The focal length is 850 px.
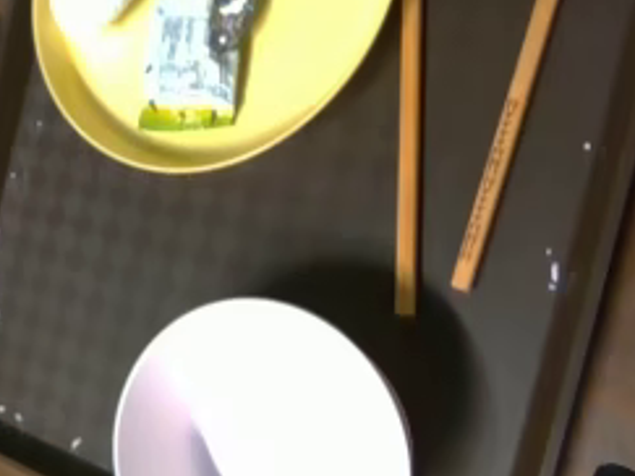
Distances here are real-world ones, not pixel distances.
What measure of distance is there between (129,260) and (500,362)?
0.168m

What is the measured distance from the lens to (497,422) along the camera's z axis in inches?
12.90

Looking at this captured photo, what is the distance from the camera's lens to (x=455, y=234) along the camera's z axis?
33.8 centimetres

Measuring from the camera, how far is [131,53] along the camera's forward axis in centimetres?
39.7

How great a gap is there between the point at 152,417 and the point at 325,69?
159 millimetres

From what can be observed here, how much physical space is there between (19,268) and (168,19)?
0.148 m

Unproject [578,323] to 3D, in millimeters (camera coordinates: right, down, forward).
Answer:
(89, 30, 321)

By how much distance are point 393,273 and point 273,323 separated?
55 millimetres

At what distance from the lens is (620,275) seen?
0.320 meters

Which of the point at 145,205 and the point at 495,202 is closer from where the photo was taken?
the point at 495,202

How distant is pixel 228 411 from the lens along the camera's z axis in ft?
1.156

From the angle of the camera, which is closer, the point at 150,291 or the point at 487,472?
the point at 487,472

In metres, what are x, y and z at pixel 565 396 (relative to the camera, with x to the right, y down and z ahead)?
(0.084, 0.055, 0.318)

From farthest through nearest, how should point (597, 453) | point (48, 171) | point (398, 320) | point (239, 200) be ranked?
1. point (48, 171)
2. point (239, 200)
3. point (398, 320)
4. point (597, 453)

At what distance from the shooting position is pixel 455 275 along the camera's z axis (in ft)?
1.100

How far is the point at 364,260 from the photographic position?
0.350 m

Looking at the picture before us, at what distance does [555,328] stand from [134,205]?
188 millimetres

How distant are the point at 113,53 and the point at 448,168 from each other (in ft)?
0.557

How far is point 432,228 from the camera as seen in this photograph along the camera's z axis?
341 millimetres

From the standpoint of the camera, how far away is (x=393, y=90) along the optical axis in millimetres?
352

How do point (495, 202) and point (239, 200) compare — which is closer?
point (495, 202)

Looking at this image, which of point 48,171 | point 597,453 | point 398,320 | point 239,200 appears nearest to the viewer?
point 597,453

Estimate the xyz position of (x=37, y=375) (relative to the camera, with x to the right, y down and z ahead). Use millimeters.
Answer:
(-139, 69, 405)
